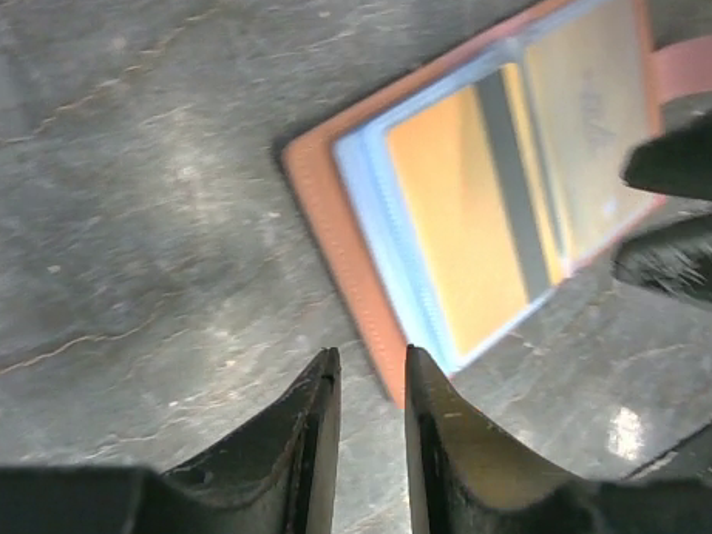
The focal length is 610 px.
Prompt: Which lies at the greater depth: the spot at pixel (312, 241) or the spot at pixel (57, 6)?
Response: My answer is the spot at pixel (312, 241).

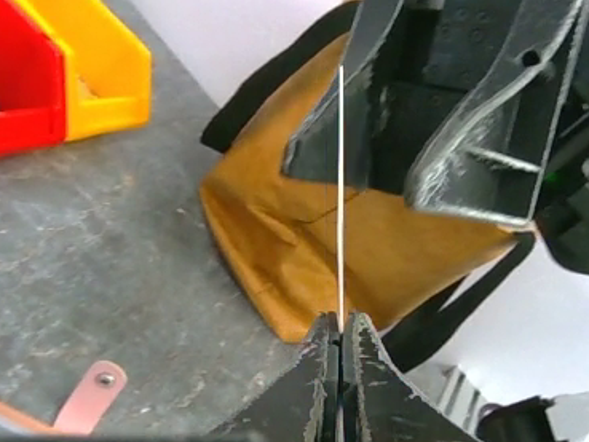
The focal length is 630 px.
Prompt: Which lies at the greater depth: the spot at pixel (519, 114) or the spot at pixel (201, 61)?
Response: My answer is the spot at pixel (201, 61).

